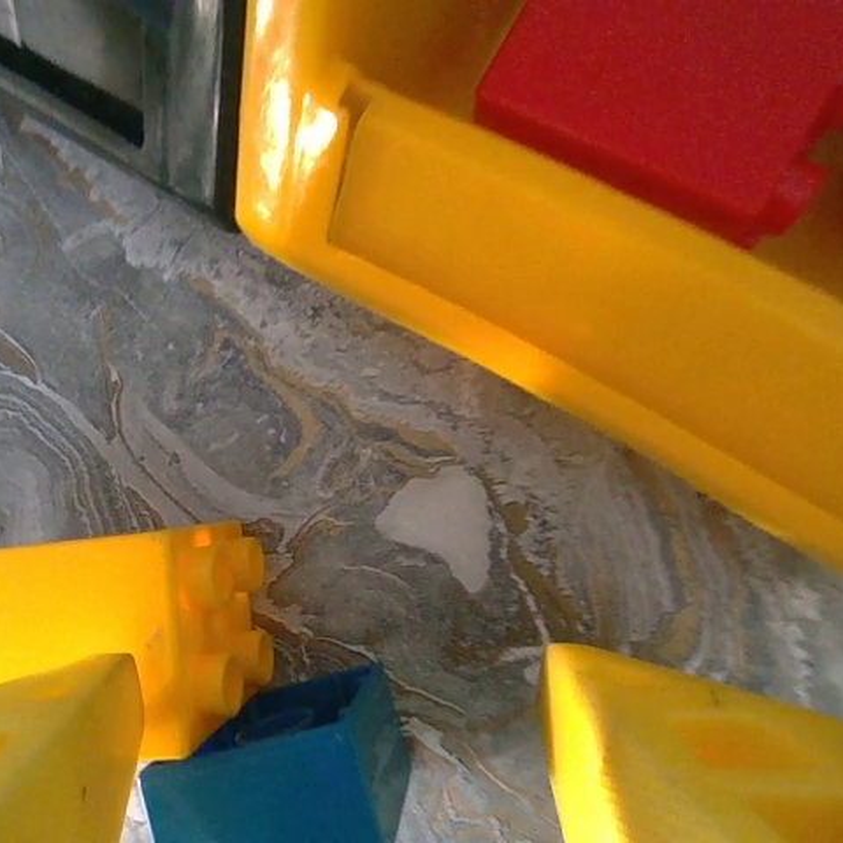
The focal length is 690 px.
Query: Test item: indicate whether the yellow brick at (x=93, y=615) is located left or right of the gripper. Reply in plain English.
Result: Going by the photo, left.
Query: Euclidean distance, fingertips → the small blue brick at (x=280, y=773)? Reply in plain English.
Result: Approximately 1.4 centimeters.
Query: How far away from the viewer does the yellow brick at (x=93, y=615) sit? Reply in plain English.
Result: That's 9.8 centimeters.
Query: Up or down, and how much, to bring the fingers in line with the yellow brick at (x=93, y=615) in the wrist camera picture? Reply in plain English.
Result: Estimate: 0.5 centimeters up.
